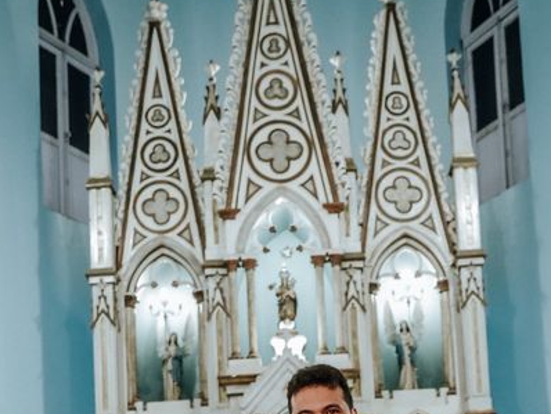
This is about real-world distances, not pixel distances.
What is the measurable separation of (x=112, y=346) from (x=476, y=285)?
3068 millimetres

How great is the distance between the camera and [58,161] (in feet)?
49.8

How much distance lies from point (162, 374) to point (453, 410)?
8.11 ft

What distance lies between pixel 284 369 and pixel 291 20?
3.15 m

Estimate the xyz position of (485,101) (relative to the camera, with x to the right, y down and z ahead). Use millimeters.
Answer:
(2049, -1027, 15621)

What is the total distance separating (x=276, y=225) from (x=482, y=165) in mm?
2738

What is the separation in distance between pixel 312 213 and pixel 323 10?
10.6 feet

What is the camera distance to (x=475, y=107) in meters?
15.8

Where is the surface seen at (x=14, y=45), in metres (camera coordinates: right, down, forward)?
(-2.35, -1.46, 14.47)

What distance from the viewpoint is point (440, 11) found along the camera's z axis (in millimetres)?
15637

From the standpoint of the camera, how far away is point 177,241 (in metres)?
13.6

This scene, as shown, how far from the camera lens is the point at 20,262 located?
14.0 metres

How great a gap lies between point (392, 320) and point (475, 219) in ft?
3.63

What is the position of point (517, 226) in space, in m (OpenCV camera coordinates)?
(2.18, 0.17, 14.37)

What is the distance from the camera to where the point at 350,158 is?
13628mm

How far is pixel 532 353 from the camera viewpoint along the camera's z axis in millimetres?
14023

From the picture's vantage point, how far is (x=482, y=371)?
13110 mm

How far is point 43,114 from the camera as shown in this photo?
15.2 metres
